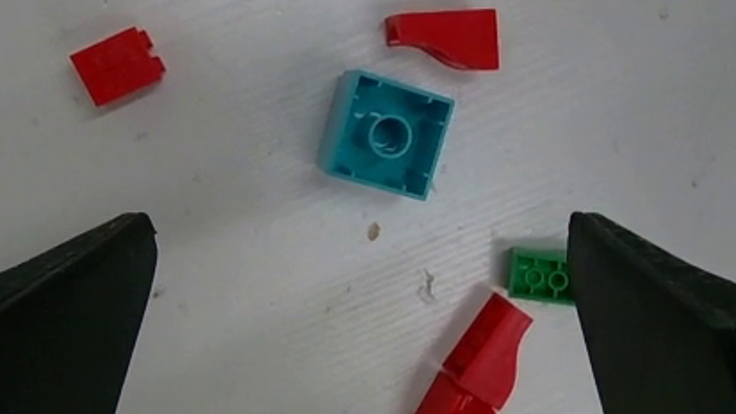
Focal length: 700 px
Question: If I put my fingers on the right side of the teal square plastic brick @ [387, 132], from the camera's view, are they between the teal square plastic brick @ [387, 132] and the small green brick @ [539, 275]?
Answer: yes

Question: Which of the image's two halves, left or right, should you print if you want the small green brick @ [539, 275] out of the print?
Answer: left

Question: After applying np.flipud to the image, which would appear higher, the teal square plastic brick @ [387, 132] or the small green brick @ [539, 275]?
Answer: the small green brick

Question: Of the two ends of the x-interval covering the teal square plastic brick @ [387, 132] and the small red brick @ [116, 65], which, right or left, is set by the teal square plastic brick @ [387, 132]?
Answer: right

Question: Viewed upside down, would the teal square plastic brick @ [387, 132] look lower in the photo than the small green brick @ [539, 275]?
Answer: yes

